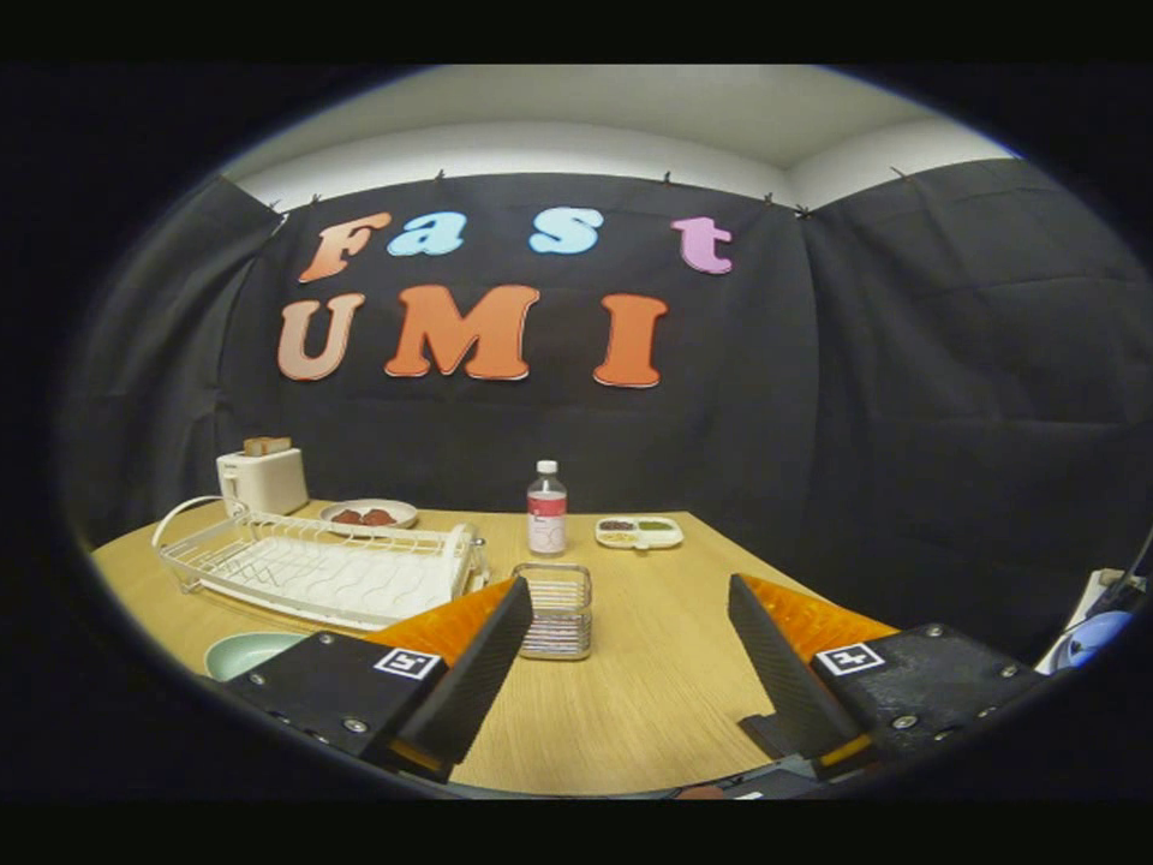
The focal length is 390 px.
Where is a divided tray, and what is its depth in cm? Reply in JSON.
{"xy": [639, 530], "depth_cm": 72.8}
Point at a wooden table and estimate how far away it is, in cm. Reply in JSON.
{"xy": [656, 697], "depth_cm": 27.0}
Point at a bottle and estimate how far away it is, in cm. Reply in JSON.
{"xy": [548, 509], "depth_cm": 57.7}
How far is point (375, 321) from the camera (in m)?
0.771
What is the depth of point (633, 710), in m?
0.252
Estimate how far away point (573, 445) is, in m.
0.872
